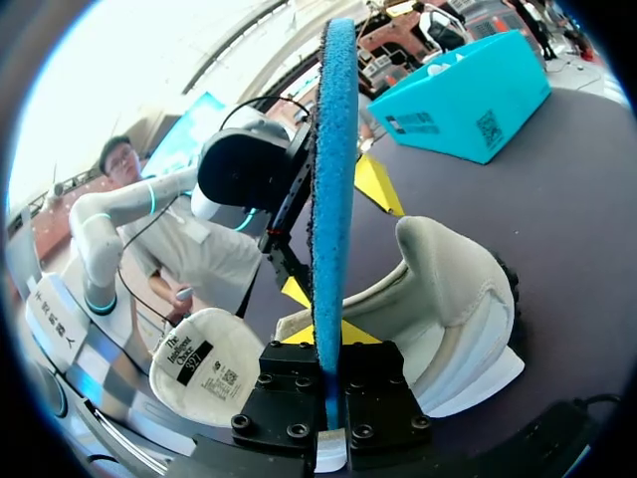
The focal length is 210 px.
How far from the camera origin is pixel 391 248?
27.7cm

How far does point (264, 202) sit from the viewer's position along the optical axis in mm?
194

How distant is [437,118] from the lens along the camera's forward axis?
0.795 feet

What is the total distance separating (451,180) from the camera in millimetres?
264

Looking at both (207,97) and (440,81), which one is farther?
(207,97)

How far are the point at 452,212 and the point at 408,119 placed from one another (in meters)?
0.225

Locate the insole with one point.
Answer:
(334,148)

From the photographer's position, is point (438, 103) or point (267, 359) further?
point (438, 103)

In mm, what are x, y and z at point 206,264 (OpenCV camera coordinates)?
(-509, 79, 737)

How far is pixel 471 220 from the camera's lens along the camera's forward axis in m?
0.197

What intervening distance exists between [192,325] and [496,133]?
1.269 feet

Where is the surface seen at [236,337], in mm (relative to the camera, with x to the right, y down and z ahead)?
(-62, 59, 115)

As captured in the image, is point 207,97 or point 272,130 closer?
point 272,130

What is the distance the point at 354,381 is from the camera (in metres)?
0.060

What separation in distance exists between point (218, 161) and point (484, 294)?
0.191m

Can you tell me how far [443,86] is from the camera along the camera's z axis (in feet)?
0.562

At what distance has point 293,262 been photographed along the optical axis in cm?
18.5

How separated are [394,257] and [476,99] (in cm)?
24.7
